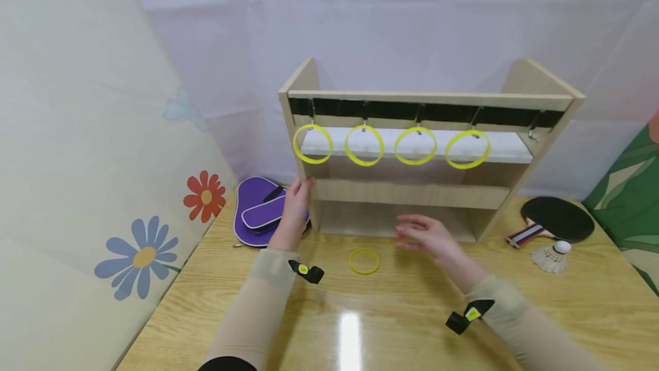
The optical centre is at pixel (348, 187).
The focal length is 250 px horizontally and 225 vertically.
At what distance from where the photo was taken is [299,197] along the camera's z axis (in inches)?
18.57

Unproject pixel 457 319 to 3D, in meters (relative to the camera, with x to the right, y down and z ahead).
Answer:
(0.169, 0.228, 0.390)

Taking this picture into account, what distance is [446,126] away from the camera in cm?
38.5

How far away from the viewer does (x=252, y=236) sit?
0.612m

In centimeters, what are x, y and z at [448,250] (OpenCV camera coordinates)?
(16.6, 11.8, 41.8)

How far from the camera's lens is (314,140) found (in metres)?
0.446

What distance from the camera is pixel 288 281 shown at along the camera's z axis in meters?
0.409

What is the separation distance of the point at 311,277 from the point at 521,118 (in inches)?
16.84

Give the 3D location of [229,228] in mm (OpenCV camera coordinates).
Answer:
(-311, 121, 654)

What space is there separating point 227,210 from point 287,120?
1.417 feet

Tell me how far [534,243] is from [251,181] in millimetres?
774

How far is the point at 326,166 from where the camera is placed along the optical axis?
2.399ft

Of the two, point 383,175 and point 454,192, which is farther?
point 383,175

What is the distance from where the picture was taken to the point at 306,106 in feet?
1.204

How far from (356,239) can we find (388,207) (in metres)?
0.127

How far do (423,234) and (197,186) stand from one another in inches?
21.15

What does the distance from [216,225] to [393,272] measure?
0.471 m

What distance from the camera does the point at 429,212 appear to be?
665 mm

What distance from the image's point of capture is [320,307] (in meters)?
0.499
